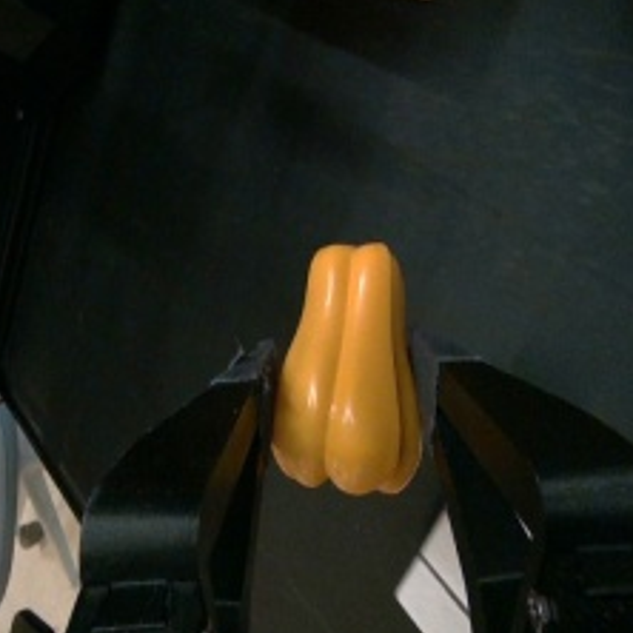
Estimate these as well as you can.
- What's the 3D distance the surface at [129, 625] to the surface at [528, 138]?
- 21.4 centimetres
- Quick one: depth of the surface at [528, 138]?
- 20.8 centimetres
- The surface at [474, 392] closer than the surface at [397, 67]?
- Yes
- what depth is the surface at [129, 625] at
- 6.8 centimetres
